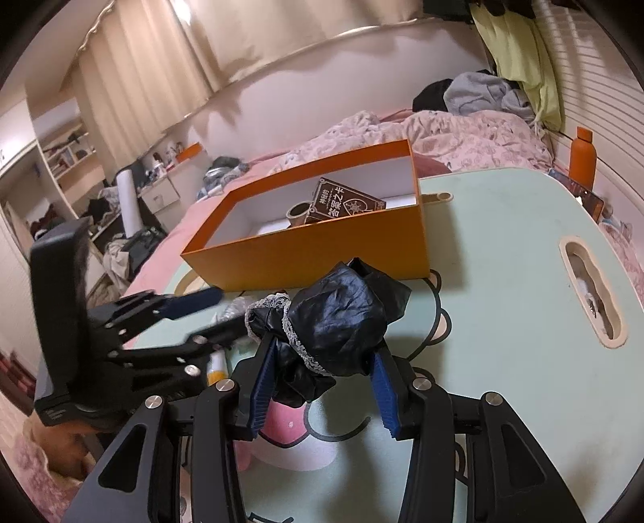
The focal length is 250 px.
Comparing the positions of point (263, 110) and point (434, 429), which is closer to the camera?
point (434, 429)

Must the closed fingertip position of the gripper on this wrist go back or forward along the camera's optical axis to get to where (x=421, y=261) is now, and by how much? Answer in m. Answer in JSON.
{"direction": "forward", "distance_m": 0.038}

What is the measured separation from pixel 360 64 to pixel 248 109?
71.6 cm

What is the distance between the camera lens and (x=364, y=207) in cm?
17.7

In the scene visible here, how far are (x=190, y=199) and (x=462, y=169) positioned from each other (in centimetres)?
149.2

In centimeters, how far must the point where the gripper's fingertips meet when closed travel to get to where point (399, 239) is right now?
8.1

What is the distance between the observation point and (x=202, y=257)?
0.748 feet

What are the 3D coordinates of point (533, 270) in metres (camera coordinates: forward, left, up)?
(0.138, -0.161, 0.003)

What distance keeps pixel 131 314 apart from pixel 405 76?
1401 mm

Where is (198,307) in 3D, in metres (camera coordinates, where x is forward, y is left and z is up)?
(0.188, 0.104, -0.028)

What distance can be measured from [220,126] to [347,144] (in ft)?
4.112

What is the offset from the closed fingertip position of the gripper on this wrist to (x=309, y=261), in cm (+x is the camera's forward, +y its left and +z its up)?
(6.5, 1.1, 4.6)

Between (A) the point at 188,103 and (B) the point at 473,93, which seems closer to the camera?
(B) the point at 473,93

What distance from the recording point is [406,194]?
256mm

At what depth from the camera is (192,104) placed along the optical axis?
1128 millimetres

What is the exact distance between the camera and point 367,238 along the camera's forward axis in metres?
0.161

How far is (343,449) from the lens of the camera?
0.118m

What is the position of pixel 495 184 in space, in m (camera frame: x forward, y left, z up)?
(0.217, -0.197, 0.102)

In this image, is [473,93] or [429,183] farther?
[473,93]

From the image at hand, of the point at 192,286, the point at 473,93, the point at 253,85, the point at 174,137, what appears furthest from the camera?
the point at 174,137

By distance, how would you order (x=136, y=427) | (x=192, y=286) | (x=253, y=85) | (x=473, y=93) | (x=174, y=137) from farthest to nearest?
(x=174, y=137), (x=253, y=85), (x=473, y=93), (x=192, y=286), (x=136, y=427)

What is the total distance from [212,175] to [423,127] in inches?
50.63

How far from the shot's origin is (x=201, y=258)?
23.0 cm

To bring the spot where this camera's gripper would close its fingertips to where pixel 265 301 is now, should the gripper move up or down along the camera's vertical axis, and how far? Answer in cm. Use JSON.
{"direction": "up", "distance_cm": 2.2}

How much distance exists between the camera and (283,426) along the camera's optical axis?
0.141 metres

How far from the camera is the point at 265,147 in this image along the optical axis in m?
1.400

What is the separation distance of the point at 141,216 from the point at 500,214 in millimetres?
2064
